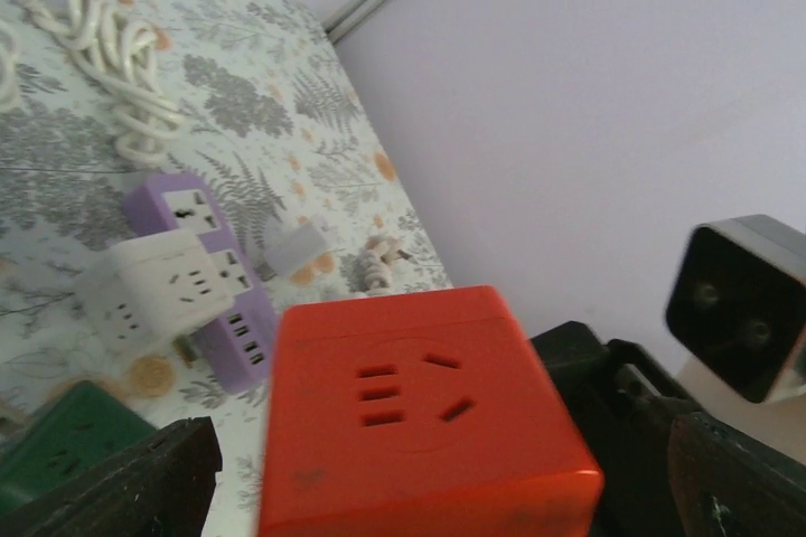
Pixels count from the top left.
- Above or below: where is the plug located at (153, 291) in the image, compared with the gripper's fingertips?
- Above
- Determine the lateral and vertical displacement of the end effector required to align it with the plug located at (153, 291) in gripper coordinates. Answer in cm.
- Left 15.4 cm, down 5.1 cm
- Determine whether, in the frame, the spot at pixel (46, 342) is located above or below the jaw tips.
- Above
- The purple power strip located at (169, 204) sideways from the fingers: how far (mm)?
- Left 182 mm
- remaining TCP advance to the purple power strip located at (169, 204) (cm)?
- About 23.9 cm
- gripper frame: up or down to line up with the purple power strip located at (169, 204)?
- Down
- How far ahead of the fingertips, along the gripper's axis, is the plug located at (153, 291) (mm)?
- About 157 mm
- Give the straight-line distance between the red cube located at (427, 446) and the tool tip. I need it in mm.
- About 11 mm
